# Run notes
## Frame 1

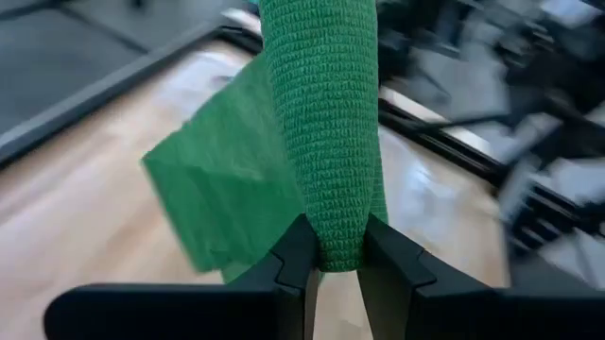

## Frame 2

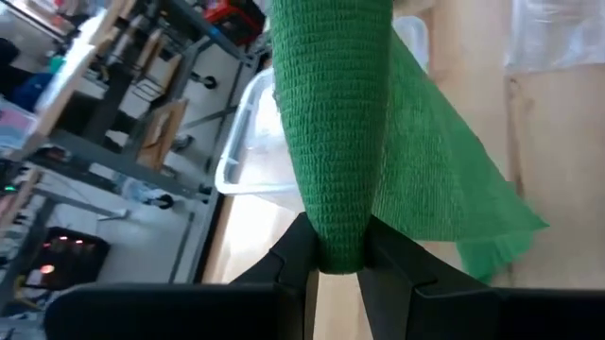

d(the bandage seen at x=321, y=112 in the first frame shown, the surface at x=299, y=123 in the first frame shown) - 0.3 inches
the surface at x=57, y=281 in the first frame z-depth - 12.5 inches
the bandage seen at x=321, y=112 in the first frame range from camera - 3.4 inches
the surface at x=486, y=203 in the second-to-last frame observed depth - 25.9 inches
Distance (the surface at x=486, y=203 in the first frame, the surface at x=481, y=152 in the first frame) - 5.7 inches
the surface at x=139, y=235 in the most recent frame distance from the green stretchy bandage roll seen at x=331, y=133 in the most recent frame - 117.3 inches
